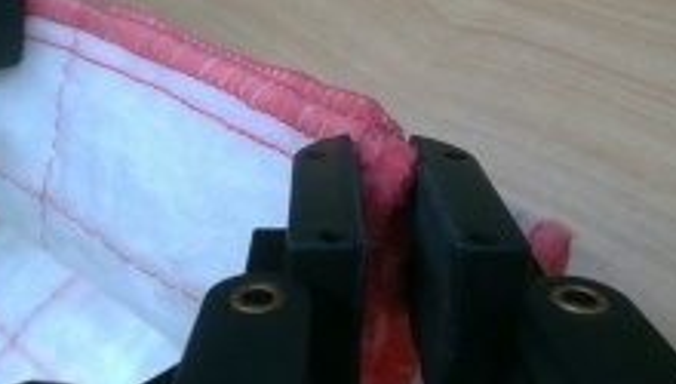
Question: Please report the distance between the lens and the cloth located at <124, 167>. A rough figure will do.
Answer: About 12 cm.

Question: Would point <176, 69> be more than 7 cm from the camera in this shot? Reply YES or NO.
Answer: YES

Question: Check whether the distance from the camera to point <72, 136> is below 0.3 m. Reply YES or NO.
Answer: YES

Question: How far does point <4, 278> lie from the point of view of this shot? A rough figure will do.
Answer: The camera is 18 cm from point <4, 278>.

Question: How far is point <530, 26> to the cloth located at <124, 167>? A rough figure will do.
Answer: 13 cm

